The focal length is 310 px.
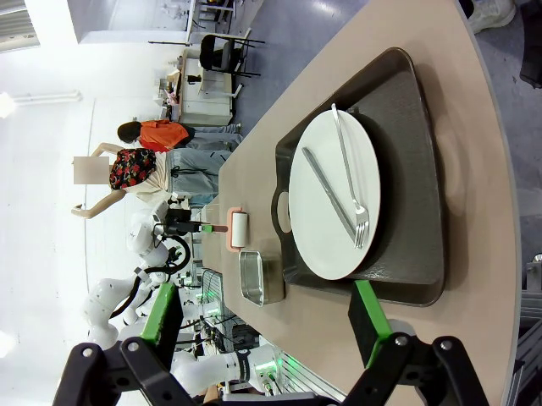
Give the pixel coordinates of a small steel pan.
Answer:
[251,276]

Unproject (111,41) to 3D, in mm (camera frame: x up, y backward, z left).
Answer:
(2511, -3698, 2418)

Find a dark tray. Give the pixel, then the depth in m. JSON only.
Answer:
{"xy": [411, 127], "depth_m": 0.322}

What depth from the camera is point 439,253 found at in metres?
0.290

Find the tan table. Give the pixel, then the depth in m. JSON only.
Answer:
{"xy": [483, 296], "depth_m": 0.235}

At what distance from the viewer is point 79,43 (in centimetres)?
348.0

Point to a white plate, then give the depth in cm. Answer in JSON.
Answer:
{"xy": [326, 212], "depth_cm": 48.5}

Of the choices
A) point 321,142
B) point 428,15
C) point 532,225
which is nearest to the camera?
point 428,15

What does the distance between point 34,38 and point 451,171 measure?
556.8cm

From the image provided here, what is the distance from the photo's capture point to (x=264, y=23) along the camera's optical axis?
3.123m

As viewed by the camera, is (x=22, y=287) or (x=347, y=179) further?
(x=22, y=287)

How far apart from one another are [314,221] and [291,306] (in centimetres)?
22.7

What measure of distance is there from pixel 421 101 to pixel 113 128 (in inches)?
200.58

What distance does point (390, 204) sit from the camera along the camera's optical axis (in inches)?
14.27

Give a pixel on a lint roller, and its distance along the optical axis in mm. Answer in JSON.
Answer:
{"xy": [238, 231], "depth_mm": 898}

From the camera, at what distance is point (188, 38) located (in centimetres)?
414.9

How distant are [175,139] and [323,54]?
11.499 feet

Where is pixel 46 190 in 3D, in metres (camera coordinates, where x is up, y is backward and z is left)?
(0.266, -3.886, 3.531)

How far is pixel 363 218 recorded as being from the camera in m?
0.385

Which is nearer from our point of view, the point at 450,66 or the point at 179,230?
the point at 450,66

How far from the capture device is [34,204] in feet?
12.432

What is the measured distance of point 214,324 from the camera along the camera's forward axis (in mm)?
2098
